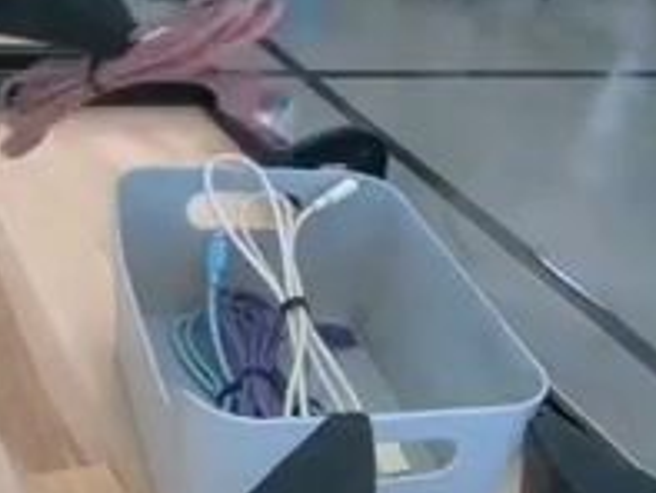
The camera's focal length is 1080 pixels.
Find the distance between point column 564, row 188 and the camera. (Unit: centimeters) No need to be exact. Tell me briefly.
Around 343 cm.

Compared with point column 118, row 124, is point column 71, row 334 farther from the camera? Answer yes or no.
no

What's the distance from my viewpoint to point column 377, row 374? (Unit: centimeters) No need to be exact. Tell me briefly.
Estimated at 54 cm.

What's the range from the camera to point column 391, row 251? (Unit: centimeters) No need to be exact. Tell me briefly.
54 cm.

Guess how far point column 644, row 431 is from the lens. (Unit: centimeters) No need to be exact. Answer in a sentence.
It's 226 cm away.

